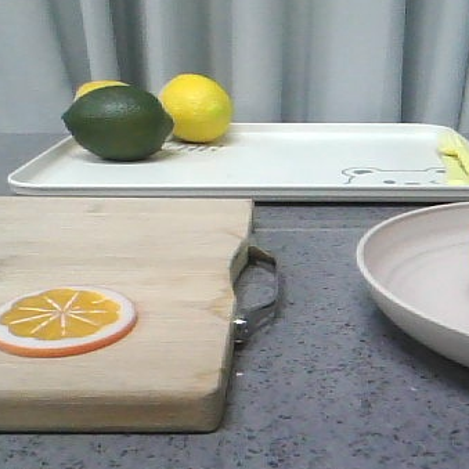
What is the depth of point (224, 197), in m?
0.484
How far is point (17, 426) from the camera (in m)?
0.230
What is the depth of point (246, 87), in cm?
73.8
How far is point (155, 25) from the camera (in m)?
0.729
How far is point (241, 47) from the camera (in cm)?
72.7
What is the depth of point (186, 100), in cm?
64.7
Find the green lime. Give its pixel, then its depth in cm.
(115, 123), 57.2 cm
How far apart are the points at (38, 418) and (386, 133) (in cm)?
56.8
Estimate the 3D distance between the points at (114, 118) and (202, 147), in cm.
11.3
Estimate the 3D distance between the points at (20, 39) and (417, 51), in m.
0.429
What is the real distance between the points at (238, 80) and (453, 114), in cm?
23.9
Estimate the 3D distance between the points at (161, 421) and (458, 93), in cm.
63.0
